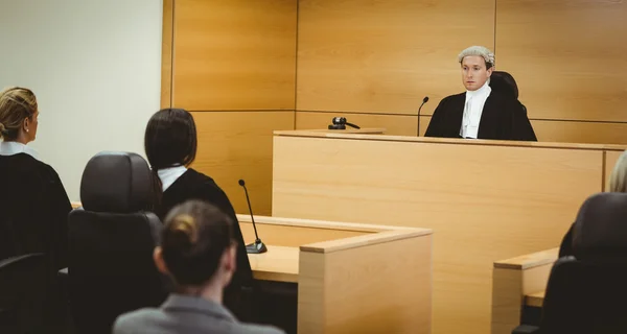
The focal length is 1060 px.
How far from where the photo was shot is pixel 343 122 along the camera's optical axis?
6.55 meters

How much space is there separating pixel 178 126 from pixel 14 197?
106cm

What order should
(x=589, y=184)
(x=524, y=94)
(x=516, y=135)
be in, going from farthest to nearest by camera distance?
(x=524, y=94)
(x=516, y=135)
(x=589, y=184)

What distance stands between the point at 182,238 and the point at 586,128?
5750mm

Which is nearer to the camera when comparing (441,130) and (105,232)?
(105,232)

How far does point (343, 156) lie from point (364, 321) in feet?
5.98

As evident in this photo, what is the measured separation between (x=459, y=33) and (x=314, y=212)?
2.60m

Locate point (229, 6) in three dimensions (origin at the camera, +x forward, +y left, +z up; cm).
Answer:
(743, 59, 112)

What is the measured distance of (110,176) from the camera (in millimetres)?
3662

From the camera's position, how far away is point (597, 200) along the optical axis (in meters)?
3.16

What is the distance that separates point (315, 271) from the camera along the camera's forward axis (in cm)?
371

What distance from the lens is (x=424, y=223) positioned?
543 cm

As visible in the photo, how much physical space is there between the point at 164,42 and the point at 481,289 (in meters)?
2.74

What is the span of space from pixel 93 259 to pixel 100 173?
32cm

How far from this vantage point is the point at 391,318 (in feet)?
13.7

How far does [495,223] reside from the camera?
5.23m

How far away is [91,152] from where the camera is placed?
6.73 m

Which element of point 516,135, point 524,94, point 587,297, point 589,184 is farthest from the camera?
point 524,94

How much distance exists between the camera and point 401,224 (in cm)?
550

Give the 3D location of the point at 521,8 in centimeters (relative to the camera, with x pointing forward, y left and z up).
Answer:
(755, -148, 112)

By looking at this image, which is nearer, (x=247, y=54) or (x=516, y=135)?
(x=516, y=135)

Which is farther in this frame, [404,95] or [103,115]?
[404,95]

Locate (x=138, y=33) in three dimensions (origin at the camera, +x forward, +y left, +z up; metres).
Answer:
(6.76, 1.11, 0.85)
